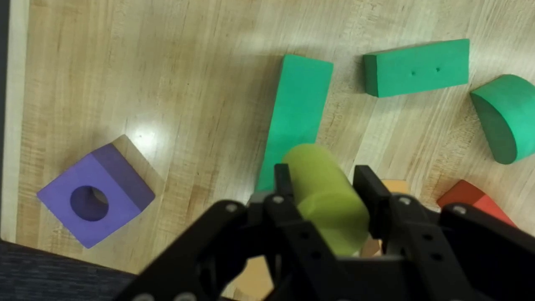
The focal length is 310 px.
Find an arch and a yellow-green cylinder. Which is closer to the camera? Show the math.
Arch: at (298, 105), depth ≈ 23.0 cm
Yellow-green cylinder: at (322, 188), depth ≈ 14.5 cm
Depths: 14.5 < 23.0
Closer to the camera: yellow-green cylinder
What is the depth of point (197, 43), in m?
0.296
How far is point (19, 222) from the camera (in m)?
0.357
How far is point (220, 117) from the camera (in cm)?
31.4
